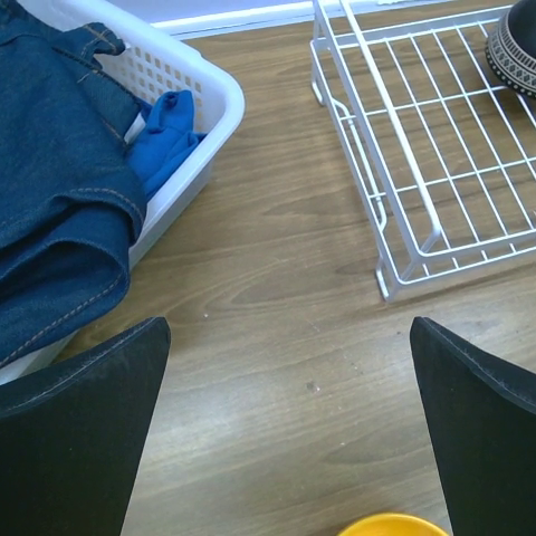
Q: If you stood opposite the camera facing the lens, which side is the dish rack seen at (476,175) on, right or left?
A. right B. left
A: B
Q: Of right or left, which half of the picture lacks the part of the dish rack seen at (476,175)?
A. right B. left
A: B
